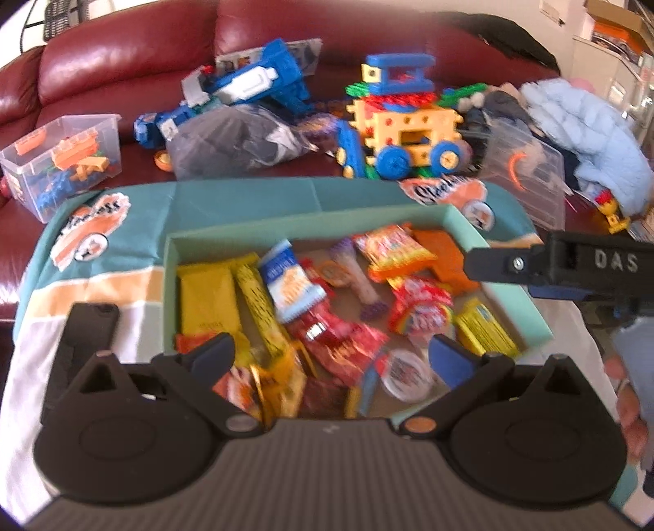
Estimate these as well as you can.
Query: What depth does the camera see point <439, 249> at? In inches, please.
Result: It's about 15.4 inches away.
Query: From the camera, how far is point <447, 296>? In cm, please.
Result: I'd estimate 32.5 centimetres.
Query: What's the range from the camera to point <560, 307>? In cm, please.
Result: Roughly 38.0 centimetres from the viewpoint.
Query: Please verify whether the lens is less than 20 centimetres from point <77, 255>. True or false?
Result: False
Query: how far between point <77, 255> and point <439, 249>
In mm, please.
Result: 518 millimetres
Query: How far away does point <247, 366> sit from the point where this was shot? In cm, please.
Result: Roughly 24.2 centimetres from the viewpoint.
